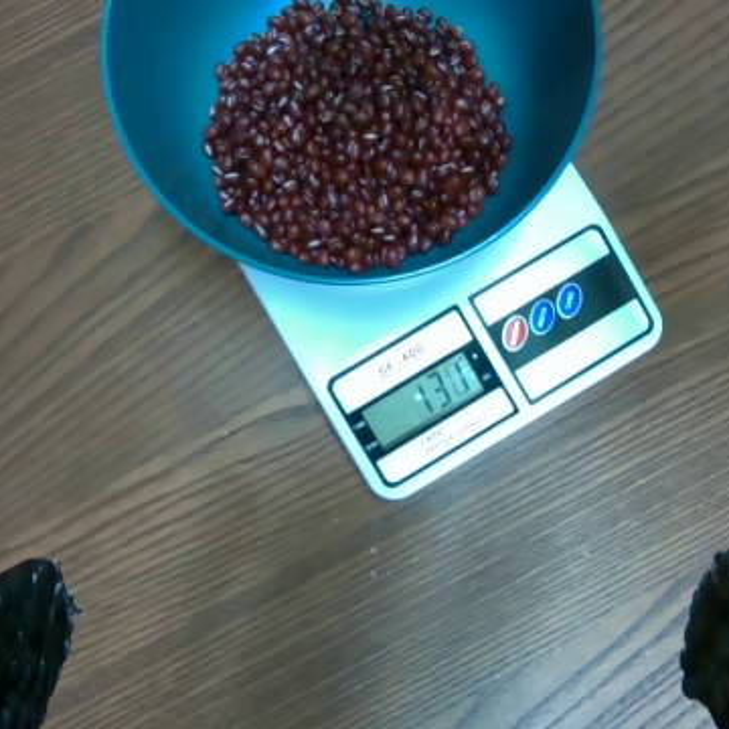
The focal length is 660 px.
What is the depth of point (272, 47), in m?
0.274
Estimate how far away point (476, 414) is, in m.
0.293
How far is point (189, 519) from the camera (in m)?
0.305
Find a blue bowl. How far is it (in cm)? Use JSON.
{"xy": [169, 37], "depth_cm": 24.7}
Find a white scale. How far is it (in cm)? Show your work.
Location: (448, 353)
Opposite edges: (314, 389), (607, 221)
Size in the image = √((607 − 314)² + (389 − 221)²) = 338 px
Real size ≈ 15.1 cm
Depth = focal length × real size / size in the image = 660 × 15.1 / 338 = 29.5 cm
